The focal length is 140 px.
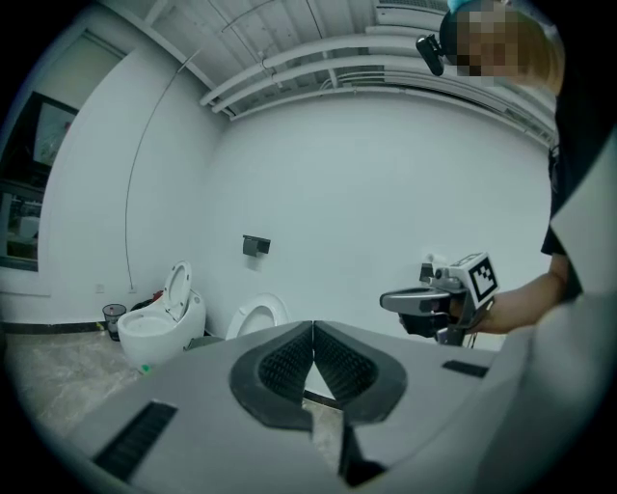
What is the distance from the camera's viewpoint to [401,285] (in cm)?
72.2

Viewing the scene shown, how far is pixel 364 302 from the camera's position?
77.5 centimetres

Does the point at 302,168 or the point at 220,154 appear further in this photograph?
the point at 220,154

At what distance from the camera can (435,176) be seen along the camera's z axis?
70.9 centimetres

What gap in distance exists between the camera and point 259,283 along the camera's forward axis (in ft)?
3.328

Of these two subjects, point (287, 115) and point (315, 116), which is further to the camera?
point (287, 115)

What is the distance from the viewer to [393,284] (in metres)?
0.738

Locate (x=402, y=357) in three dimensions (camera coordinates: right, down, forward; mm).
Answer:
(44, 54, 53)

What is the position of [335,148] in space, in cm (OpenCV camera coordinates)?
(18.2, -73.3, 95.3)

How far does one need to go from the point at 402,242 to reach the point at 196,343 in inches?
60.09

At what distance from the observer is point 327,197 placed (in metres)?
0.924

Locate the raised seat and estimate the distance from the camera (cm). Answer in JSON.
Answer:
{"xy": [258, 315], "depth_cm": 66.0}

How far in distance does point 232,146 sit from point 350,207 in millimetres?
1557

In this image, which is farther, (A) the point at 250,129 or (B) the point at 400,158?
(A) the point at 250,129

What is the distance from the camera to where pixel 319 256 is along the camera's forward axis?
89.5 centimetres

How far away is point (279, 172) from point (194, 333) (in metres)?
1.388

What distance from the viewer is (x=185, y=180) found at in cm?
124.4

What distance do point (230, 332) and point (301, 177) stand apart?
3.559 ft
